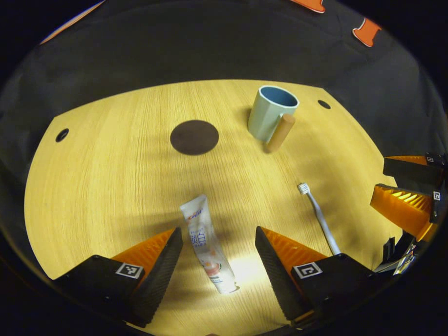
If the white toothbrush near (304, 188) stays put, which way does the white toothpaste tube near (208, 251) go to reach it, right or left?

right

If the robot picked up the white toothbrush near (304, 188), which way would it have to carry it in the image to reach the white toothpaste tube near (208, 251), down or up?

down

If the robot picked up the dark round coaster near (195, 132) and carried it over to the white toothpaste tube near (208, 251), would it move up or down in the image?

down

Is the dark round coaster near (195, 132) narrow enough to go between the gripper's fingers at their full opening of 10cm?

yes

Is the dark round coaster near (195, 132) supposed to come closer to the camera or go farther from the camera to get to the white toothpaste tube near (208, 251)?

closer

is the white toothbrush near (304, 188) left or right of the dark round coaster near (195, 132) in this picture?

right

